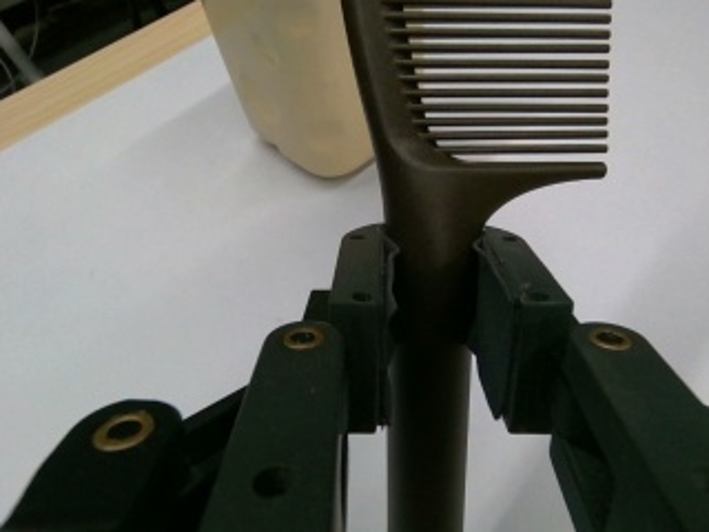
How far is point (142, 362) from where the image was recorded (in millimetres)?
215

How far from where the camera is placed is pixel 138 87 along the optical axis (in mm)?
339

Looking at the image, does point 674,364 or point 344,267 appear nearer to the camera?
point 344,267

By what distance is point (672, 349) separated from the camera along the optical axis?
0.602ft

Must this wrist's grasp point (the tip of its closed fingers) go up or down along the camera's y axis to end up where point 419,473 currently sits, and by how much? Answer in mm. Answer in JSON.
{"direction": "down", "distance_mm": 43}

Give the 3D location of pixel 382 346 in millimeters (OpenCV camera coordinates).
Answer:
(5, 13, 80)

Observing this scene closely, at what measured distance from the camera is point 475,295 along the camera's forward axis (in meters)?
0.100

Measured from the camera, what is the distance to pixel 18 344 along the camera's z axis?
9.02 inches

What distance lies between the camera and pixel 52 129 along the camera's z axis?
32.5cm

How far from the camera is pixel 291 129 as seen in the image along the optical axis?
0.780 ft

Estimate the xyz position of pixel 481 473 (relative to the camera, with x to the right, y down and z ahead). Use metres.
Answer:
(0.046, 0.075, 0.170)

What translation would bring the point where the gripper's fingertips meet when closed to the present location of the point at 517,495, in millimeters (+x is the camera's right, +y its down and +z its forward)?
(37, 79, 54)

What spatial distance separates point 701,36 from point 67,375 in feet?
1.325

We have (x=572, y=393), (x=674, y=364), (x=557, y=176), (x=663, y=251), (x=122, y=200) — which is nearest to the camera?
(x=572, y=393)

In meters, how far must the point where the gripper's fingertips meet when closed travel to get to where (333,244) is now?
0.130

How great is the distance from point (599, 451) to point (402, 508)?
59mm

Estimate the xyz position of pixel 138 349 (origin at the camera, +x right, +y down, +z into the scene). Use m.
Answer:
(-0.094, 0.036, 0.219)

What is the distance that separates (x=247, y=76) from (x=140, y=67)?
0.201m

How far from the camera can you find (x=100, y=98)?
0.338 meters

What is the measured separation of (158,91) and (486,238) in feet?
0.994

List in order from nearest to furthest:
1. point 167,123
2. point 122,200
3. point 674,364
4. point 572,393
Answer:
point 572,393, point 674,364, point 122,200, point 167,123

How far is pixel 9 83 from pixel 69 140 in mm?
1595

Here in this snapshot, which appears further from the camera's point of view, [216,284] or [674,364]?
[216,284]

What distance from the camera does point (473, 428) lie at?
0.179 m

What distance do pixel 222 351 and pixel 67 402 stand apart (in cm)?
6.5

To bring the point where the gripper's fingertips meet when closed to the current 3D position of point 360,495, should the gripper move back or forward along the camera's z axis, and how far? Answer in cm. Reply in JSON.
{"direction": "forward", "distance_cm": 6.2}

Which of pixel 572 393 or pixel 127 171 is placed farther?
pixel 127 171
